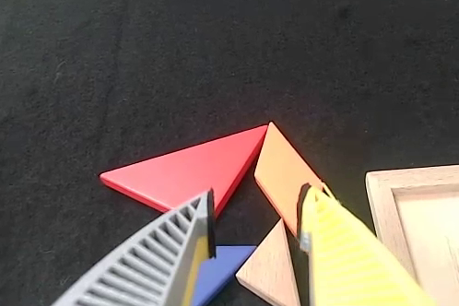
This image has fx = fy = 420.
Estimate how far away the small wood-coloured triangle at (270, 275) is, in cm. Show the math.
True size ~ 2.4 cm
Edges: (239, 282), (293, 271)
Apparent size = sqrt((293 - 239)**2 + (282 - 271)**2) = 55 px
Depth = focal length * true size / apparent size = 420 * 2.4 / 55 = 18.3 cm
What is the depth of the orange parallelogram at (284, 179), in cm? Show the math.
True size ~ 2.6 cm
Edges: (265, 195), (305, 162)
Apparent size = sqrt((305 - 265)**2 + (195 - 162)**2) = 52 px
Depth = focal length * true size / apparent size = 420 * 2.6 / 52 = 21.0 cm
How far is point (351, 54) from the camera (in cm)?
26.1
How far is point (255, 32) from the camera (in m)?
0.287
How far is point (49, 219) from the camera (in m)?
0.212
